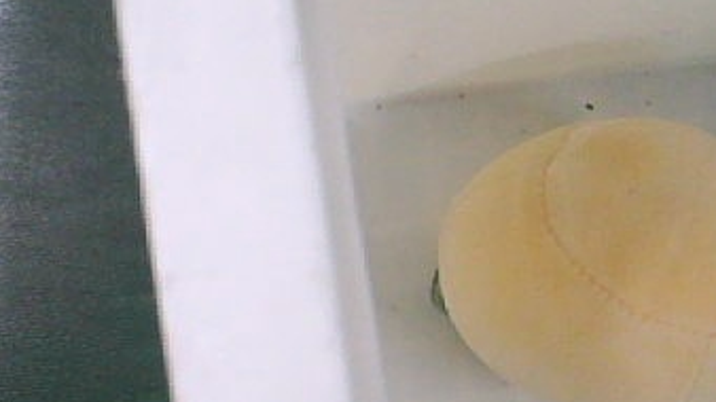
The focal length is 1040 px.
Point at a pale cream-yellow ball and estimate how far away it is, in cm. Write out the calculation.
Position in the image: (617, 252)
Edges: (554, 400), (686, 126)
Size in the image = √((686 - 554)² + (400 - 126)²) = 304 px
Actual size ≈ 7.1 cm
Depth = focal length × actual size / size in the image = 1040 × 7.1 / 304 = 24.3 cm
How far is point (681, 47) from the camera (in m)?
0.291
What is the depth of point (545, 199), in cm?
23.4
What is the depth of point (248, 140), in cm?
9.2
